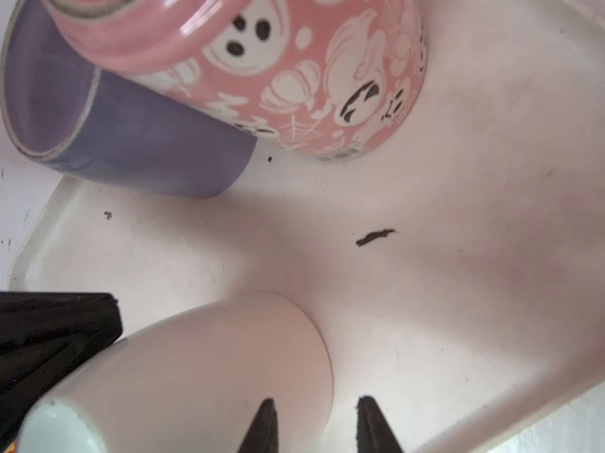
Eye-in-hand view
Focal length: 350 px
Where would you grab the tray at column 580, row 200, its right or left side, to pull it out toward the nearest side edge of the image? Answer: Right.
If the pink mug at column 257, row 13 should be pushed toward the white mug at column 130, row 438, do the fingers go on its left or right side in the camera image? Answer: Right.
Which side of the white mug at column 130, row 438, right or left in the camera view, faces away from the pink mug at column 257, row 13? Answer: Left.
